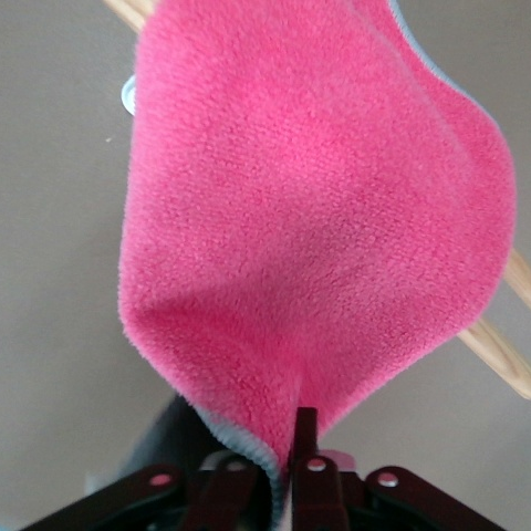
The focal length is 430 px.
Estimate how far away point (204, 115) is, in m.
0.133
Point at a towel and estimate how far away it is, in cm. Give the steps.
Location: (320, 204)
Edge pixels: (143, 30), (420, 357)
Size in the image = √((420 - 143)² + (357 - 30)²) = 429 px
Actual size ≈ 14.5 cm
Distance from the camera = focal length × actual size / size in the image = 430 × 14.5 / 429 = 14.5 cm
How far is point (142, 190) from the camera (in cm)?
13.4
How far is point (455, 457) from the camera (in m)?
0.388
